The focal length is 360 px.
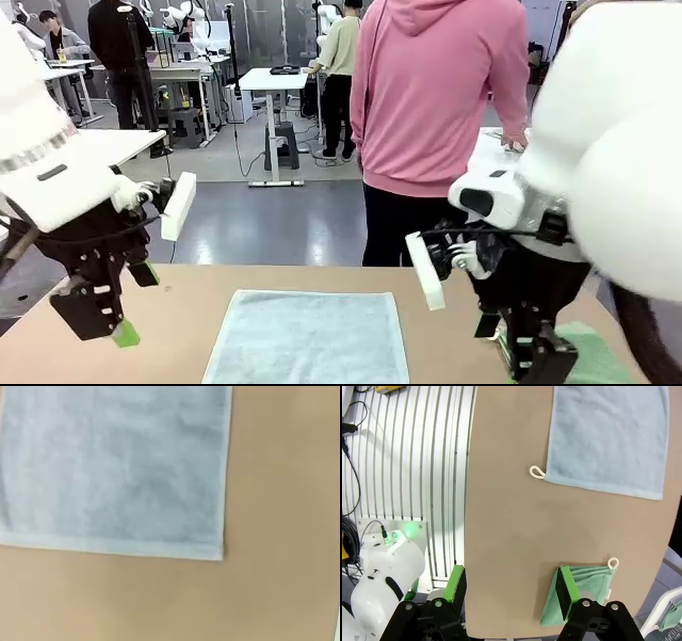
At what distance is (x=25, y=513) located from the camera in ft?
1.566

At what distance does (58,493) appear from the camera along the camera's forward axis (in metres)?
0.457

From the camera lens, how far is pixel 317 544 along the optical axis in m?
0.361

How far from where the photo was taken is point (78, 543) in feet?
1.481

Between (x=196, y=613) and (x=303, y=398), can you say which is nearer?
(x=303, y=398)

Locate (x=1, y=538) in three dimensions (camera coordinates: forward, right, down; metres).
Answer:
(0.495, -0.253, 0.031)

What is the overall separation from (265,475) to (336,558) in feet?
0.393

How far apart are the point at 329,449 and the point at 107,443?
258mm

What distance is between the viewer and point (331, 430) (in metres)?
0.351

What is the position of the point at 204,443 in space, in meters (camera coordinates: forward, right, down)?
(0.395, 0.037, -0.079)

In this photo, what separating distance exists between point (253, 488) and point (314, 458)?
7.6cm

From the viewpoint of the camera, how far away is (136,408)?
417 millimetres

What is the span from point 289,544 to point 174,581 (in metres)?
0.138

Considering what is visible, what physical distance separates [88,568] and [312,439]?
31.1 cm

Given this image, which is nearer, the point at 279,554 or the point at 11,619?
the point at 279,554

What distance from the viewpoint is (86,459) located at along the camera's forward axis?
441 millimetres

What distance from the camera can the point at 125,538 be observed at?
0.430 metres

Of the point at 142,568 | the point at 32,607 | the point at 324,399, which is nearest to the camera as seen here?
the point at 324,399

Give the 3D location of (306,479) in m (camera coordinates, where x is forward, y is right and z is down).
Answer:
(0.362, 0.143, -0.039)

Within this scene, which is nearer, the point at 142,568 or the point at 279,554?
the point at 279,554

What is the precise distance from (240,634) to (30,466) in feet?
1.154

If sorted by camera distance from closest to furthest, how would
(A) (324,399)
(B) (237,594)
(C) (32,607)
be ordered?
1. (A) (324,399)
2. (B) (237,594)
3. (C) (32,607)

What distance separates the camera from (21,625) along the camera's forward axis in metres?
0.495
